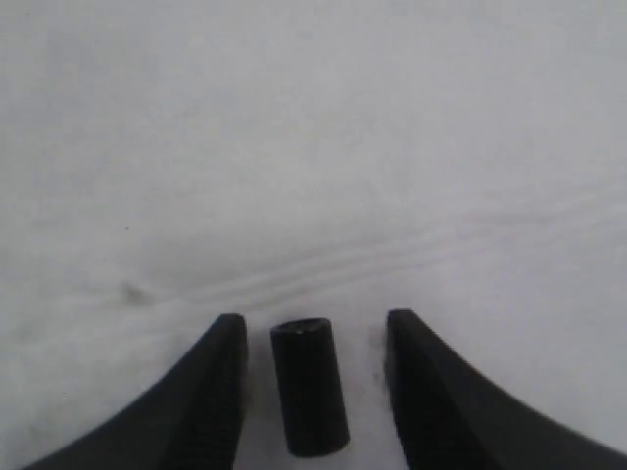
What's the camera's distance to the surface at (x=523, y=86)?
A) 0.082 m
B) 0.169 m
B)
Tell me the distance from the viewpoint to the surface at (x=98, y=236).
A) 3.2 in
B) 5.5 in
B)
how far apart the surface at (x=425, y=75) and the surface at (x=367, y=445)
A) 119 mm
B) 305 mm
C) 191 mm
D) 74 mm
A)
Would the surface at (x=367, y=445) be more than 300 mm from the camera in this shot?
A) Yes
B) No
B)
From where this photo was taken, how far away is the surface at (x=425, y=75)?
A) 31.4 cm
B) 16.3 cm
B)
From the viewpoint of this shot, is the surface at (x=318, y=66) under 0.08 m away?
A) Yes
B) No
B)
